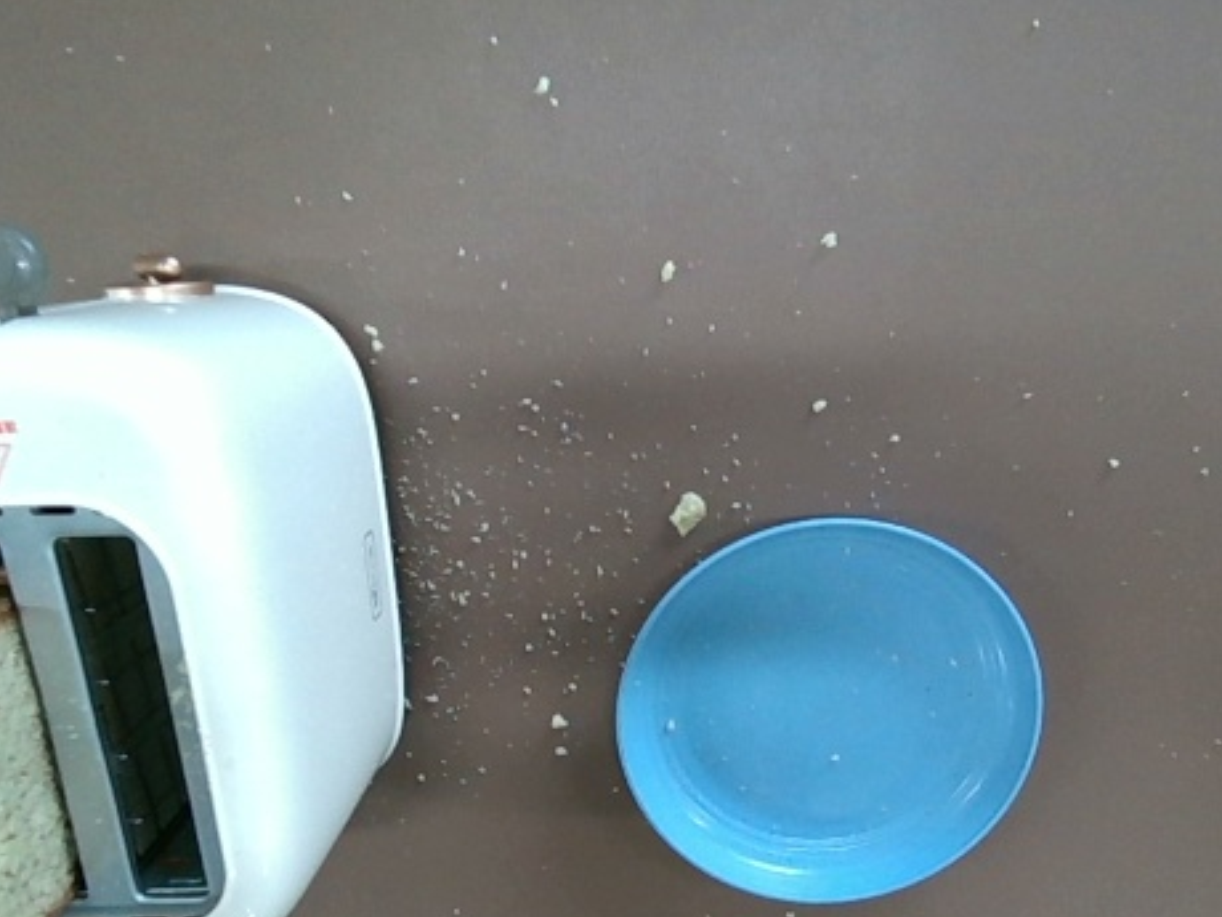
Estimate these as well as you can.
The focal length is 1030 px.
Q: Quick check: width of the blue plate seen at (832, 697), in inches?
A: approximately 7.7 in
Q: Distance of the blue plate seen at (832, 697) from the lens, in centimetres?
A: approximately 49.2 cm
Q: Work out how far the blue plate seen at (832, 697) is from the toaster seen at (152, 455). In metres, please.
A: approximately 0.312 m
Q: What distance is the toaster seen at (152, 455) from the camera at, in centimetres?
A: approximately 29.7 cm
